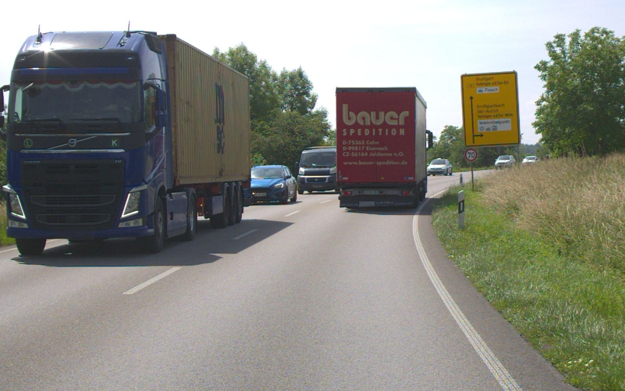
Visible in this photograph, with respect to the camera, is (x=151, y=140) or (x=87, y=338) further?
(x=151, y=140)

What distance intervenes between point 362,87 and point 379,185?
190 inches

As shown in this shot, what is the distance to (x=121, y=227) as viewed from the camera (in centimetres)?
2387

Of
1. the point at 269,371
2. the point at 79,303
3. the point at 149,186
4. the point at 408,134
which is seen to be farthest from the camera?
the point at 408,134

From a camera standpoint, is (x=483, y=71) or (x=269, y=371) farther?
(x=483, y=71)

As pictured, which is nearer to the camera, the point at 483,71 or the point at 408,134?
the point at 408,134

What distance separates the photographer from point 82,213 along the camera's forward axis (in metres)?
24.0

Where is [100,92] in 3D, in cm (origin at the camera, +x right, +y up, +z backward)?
(-370, 178, -2415)

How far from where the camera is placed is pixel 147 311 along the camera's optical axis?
14.4 metres

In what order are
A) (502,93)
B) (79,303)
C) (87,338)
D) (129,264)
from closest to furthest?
(87,338), (79,303), (129,264), (502,93)

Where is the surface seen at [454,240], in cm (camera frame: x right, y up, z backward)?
(280, -88, -2723)

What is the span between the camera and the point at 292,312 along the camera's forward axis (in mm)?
14473

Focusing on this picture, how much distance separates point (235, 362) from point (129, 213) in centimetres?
1354

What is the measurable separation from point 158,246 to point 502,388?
54.6 ft

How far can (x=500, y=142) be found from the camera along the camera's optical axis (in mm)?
61317

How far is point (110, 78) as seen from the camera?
2398 cm

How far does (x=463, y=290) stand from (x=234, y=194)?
1665 centimetres

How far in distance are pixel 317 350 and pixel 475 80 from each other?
5105 cm

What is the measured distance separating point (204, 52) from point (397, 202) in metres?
15.4

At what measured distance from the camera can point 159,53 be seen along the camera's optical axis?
24458mm

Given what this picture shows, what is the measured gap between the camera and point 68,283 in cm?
1820

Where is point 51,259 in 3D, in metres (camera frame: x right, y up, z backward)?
(-4.22, -1.03, -22.40)

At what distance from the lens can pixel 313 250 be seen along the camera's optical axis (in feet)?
80.7
